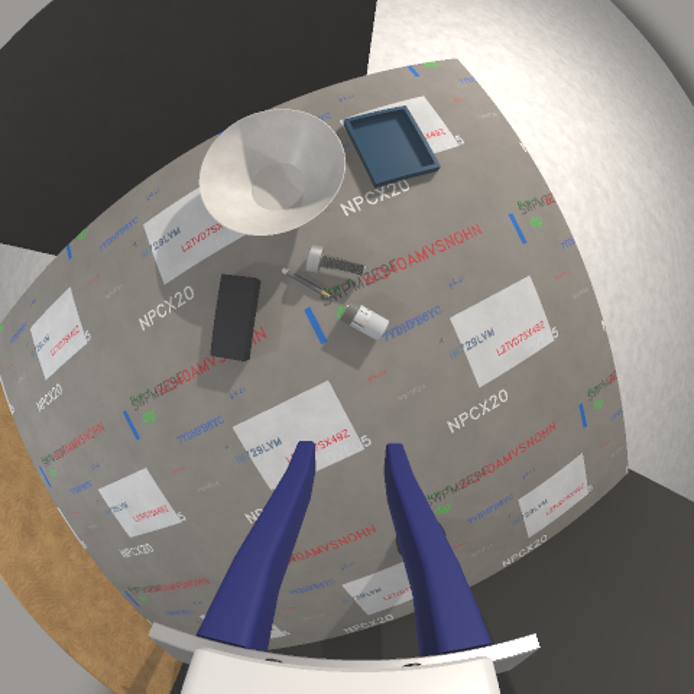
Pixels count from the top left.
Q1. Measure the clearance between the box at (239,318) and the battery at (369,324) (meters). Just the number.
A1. 0.125

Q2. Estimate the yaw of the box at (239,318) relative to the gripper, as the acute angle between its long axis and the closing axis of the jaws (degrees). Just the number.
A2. 83

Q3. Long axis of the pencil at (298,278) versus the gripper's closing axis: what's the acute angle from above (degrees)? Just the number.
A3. 29

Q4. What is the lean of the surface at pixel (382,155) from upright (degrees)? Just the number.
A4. 90

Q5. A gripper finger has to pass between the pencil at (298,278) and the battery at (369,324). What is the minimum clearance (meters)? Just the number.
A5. 0.024

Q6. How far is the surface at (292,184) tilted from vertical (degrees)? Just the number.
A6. 90

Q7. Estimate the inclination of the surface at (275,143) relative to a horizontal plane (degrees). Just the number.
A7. 44

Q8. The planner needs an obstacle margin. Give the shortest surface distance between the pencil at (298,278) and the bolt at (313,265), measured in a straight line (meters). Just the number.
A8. 0.014

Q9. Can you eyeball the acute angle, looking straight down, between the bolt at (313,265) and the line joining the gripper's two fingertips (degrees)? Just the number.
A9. 13

